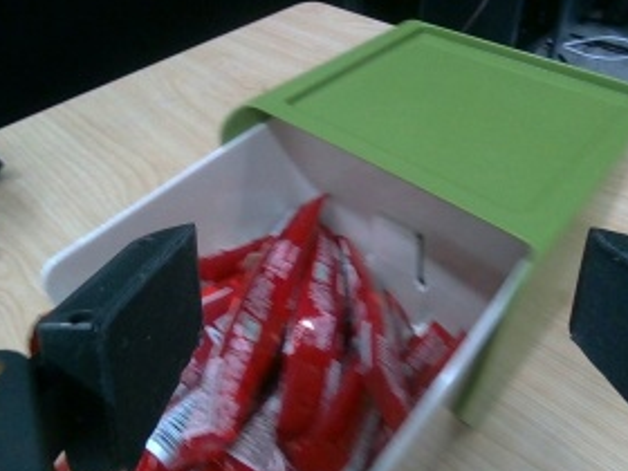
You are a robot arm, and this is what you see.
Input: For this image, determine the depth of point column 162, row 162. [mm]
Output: Close to 414 millimetres.
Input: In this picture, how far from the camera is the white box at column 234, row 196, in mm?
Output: Maybe 231 millimetres.
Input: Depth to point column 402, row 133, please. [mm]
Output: Point column 402, row 133 sits about 198 millimetres away.
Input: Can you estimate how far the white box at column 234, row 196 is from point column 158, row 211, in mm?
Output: My estimate is 40 millimetres.
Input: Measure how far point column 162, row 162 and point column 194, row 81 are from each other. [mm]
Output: Around 139 millimetres.
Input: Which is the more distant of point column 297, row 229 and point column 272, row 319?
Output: The more distant is point column 297, row 229.
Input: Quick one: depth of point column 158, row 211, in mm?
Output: Around 203 millimetres.
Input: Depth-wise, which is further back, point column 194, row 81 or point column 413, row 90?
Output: Farther: point column 194, row 81
